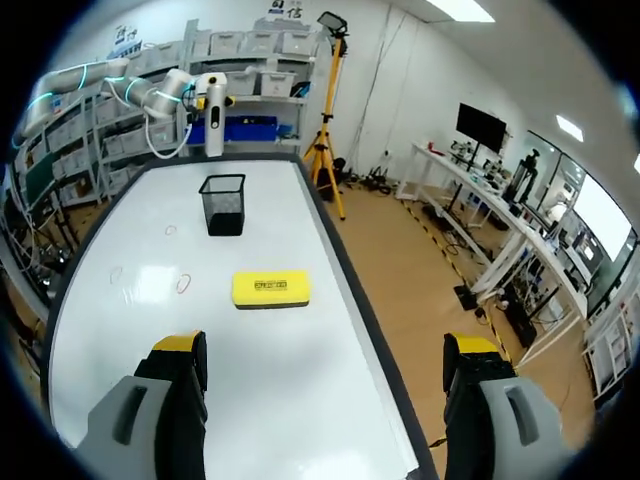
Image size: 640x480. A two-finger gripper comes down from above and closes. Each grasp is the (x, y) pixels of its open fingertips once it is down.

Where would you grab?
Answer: [[201, 199], [247, 196]]

